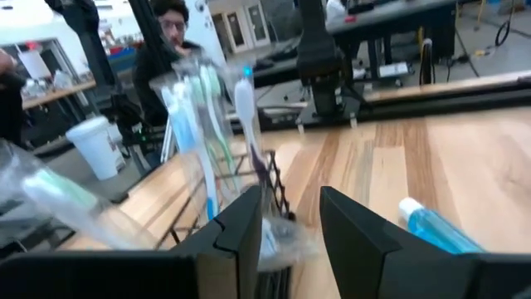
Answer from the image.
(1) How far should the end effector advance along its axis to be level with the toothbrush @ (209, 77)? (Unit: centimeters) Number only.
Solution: 19.1
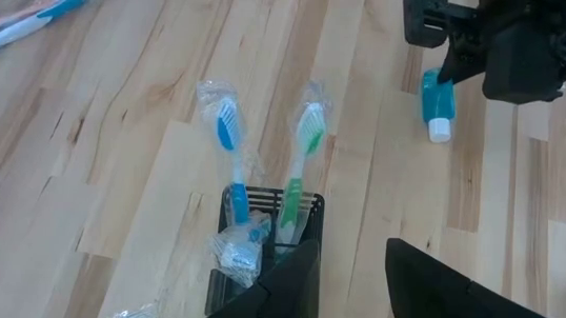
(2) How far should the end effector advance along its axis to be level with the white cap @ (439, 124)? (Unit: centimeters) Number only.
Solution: 28.0
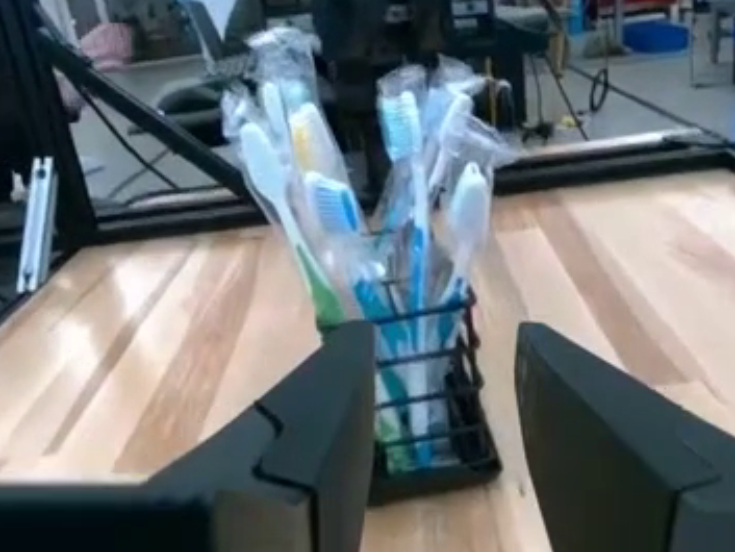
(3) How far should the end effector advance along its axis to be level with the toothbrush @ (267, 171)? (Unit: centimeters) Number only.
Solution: 16.8
